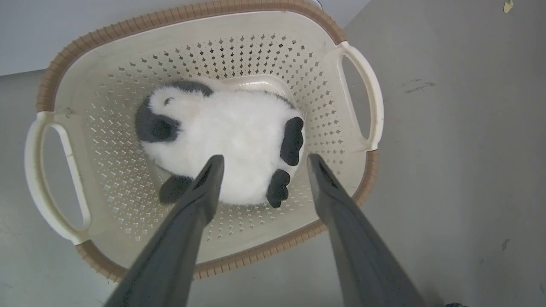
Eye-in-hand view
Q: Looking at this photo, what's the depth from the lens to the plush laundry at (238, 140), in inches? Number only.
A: 8.7
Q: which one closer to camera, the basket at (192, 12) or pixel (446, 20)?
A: basket at (192, 12)
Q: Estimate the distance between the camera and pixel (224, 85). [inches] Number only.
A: 12.0
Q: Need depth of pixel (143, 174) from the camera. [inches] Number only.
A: 11.6
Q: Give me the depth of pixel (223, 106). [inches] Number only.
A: 9.1
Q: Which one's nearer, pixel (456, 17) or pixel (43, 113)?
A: pixel (43, 113)
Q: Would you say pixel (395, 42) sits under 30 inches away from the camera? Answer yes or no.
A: yes
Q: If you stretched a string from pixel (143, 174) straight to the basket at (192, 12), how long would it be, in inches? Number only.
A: 8.7
